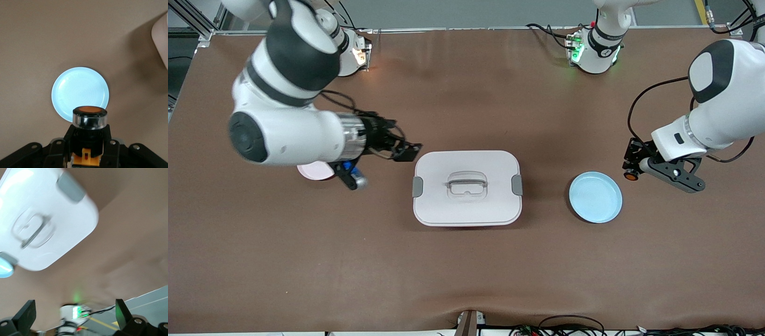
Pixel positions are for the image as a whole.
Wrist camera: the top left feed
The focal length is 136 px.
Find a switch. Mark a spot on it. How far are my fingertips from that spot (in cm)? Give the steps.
Where the fingertips would meet: at (89, 136), depth ≈ 16.4 cm
Switch: at (89, 117), depth ≈ 12.7 cm
Ahead = object depth − fingertip depth = 12.7 − 16.4 = -3.7 cm
Right of the fingertips ≈ 0.3 cm
Down from the fingertips ≈ -3.2 cm
Total distance = √(ahead² + right² + down²) = √((-3.7)² + 0.3² + (-3.2)²) = 4.9 cm
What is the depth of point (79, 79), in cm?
44.6
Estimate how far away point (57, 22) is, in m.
0.425
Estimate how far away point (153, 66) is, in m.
0.477
